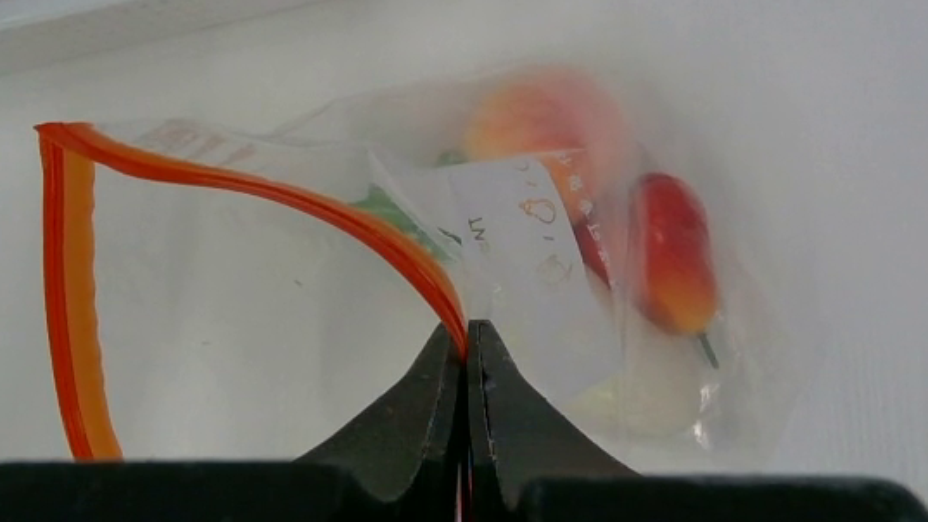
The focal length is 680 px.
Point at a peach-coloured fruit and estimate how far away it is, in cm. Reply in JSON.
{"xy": [553, 114], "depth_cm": 36.8}
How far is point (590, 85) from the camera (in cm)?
37.3
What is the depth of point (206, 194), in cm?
37.0
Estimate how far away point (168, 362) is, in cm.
35.5
